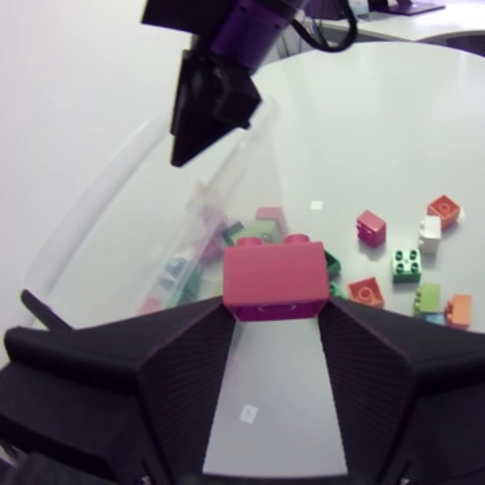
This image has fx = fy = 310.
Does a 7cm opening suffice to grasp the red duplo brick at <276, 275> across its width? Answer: yes
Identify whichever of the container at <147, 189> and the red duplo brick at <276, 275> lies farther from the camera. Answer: the container
